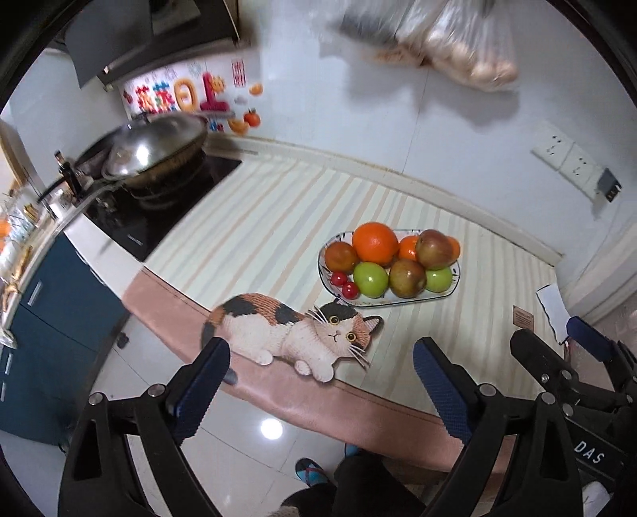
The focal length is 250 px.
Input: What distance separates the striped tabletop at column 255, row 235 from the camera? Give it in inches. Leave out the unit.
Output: 19.2
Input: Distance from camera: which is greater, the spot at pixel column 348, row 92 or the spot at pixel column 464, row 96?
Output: spot at pixel column 348, row 92
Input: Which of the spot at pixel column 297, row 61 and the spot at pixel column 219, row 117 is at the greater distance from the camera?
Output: spot at pixel column 219, row 117
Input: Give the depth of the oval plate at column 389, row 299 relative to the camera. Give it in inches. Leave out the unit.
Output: 15.6
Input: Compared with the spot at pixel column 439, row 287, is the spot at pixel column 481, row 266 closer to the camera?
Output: No.
